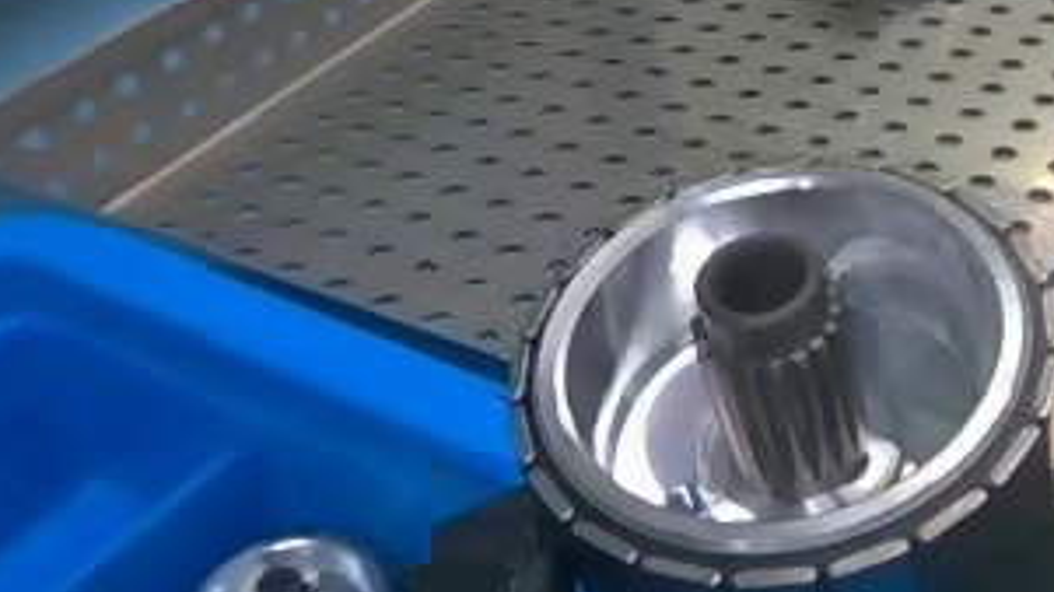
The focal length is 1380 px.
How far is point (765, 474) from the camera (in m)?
0.094
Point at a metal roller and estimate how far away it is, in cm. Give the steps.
Pixel: (789, 380)
Edges: (519, 444), (1048, 444)
Span in the image = 1048 - 519 = 529 px
True span: about 3.6 cm
Distance = focal length * true span / span in the image = 1380 * 3.6 / 529 = 9.4 cm
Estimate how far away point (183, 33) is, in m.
0.365
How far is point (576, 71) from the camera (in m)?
0.391
